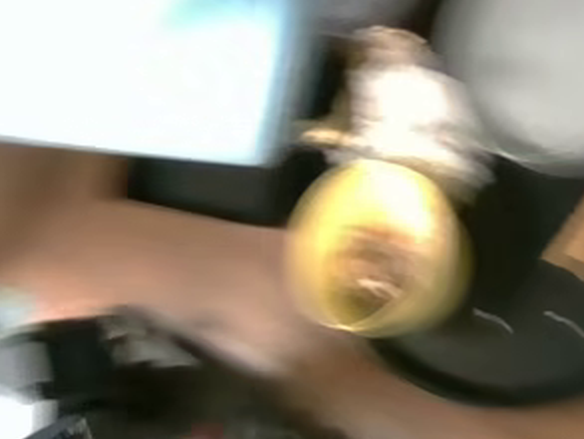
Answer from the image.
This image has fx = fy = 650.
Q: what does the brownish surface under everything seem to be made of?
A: it looks like wood, though the blur makes it hard to be sure.
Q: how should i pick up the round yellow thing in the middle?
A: grip it gently around its sides and keep it level, since there may be something inside it.
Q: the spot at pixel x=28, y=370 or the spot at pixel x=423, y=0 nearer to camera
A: The spot at pixel x=28, y=370.
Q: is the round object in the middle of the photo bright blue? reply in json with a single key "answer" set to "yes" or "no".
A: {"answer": "no"}
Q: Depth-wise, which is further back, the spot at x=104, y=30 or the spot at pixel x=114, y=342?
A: The spot at pixel x=114, y=342.
